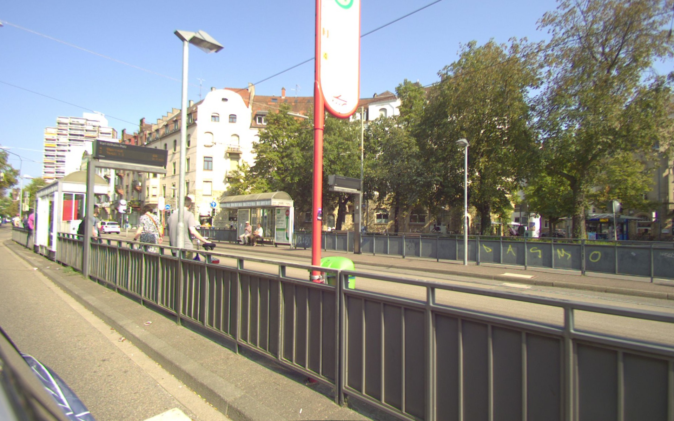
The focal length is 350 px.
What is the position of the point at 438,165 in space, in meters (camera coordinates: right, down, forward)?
(6.51, -2.59, 21.38)

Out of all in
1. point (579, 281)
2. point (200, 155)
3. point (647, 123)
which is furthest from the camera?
point (200, 155)

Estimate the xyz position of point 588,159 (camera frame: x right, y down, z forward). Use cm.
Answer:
(1256, -236, 1714)

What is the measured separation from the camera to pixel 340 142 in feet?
91.7

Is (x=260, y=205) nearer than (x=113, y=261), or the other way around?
(x=113, y=261)

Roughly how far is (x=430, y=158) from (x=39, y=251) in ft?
73.8

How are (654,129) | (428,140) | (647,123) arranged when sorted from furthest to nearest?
(428,140), (654,129), (647,123)

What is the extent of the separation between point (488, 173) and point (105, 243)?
1964 centimetres

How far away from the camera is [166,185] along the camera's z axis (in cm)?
5661

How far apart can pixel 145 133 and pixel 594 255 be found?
231 ft

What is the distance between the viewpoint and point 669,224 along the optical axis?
49.2 metres

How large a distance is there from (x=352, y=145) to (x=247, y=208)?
507 inches

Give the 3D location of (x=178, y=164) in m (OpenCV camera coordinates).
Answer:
(-2.14, -0.60, 4.89)

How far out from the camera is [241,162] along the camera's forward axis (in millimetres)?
46707

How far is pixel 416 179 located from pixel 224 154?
117 ft

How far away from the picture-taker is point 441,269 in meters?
10.5

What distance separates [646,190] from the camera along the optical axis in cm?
4190

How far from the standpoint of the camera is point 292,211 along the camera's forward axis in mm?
18214

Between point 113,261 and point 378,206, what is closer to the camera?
point 113,261

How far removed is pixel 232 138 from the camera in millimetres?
50999

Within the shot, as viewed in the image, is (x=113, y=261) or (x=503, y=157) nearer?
(x=113, y=261)

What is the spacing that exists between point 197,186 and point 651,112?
47647 millimetres

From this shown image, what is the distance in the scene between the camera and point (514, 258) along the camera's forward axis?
10.7 meters
